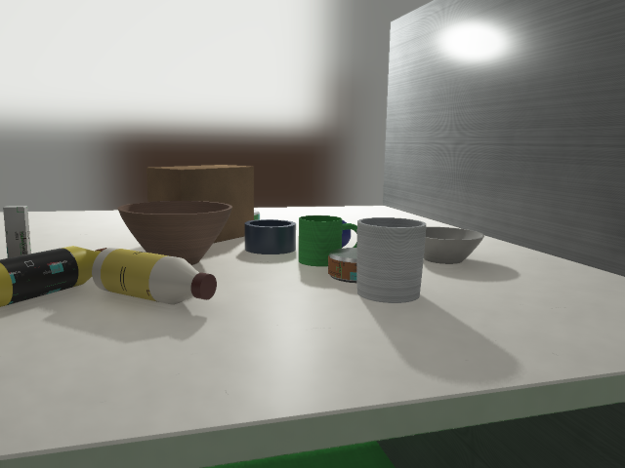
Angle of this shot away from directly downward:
80°
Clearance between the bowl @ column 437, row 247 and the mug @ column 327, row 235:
8.1 cm
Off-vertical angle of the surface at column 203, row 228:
28°
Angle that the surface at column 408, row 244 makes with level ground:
89°
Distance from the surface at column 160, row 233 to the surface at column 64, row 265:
14.2 cm
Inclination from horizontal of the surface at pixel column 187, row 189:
90°
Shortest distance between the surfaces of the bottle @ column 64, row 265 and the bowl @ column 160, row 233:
4.9 cm
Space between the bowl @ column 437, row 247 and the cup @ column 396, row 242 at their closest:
13.5 cm
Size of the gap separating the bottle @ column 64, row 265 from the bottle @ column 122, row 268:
3.1 cm
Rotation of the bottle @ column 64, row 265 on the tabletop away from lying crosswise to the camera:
63°
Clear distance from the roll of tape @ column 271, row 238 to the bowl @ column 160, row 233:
5.8 cm
